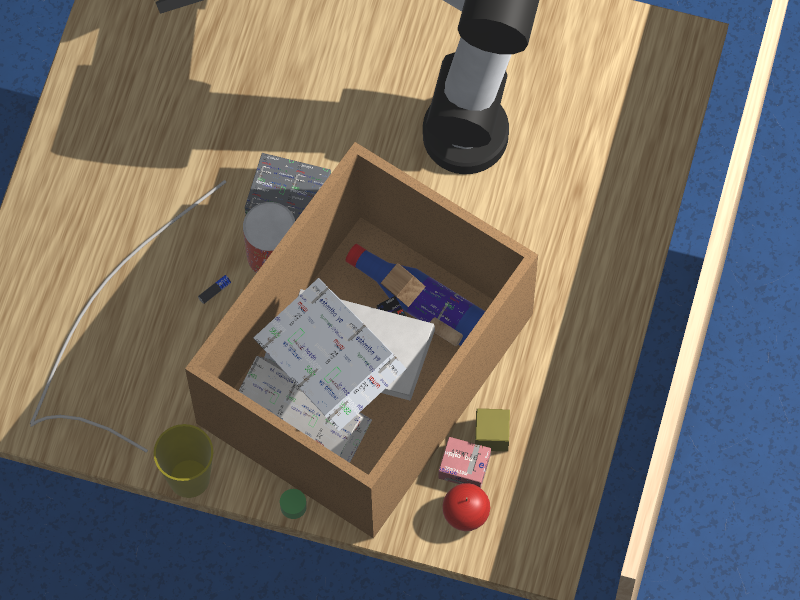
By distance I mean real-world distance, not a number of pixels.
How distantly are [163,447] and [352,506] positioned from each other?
0.27 meters

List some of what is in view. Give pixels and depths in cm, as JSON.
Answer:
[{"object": "cylinder", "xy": [293, 503], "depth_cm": 416.2}, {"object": "cube", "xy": [403, 284], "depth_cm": 412.1}]

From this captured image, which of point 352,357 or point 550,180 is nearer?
point 352,357

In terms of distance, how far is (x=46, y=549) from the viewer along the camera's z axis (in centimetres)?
510.5

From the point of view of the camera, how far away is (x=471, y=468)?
164.09 inches

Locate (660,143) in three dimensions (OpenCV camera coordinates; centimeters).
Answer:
(37.8, -22.7, 438.6)

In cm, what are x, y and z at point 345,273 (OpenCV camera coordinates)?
(-7.8, -3.8, 431.1)

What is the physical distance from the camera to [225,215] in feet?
14.27

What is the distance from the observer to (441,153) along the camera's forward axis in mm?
4344

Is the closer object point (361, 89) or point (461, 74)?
point (461, 74)

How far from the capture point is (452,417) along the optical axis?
4186 millimetres

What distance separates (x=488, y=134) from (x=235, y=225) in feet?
1.29

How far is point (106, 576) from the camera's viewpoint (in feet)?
16.69

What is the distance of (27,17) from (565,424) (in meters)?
1.69

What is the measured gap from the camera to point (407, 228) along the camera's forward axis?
4.26 meters

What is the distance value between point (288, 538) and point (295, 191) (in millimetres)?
984

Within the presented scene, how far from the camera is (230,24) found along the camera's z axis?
4462 millimetres
